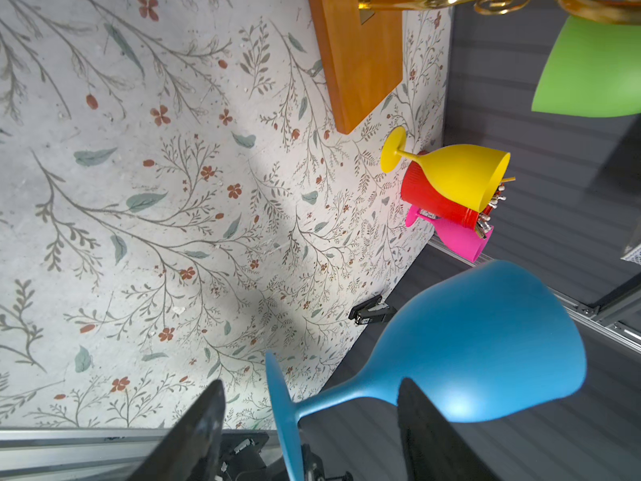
point [577, 229] camera distance: 60.4 centimeters
Euclidean distance point [145, 155] to point [508, 311]: 27.0 centimeters
point [508, 311] depth: 15.9 centimeters
direct distance point [611, 188]–point [158, 432]: 82.6 centimeters
point [158, 432] depth: 35.6 centimeters
spatial distance point [501, 437] to point [577, 229]: 49.2 centimeters
depth reading for point [501, 437]: 67.8 centimeters
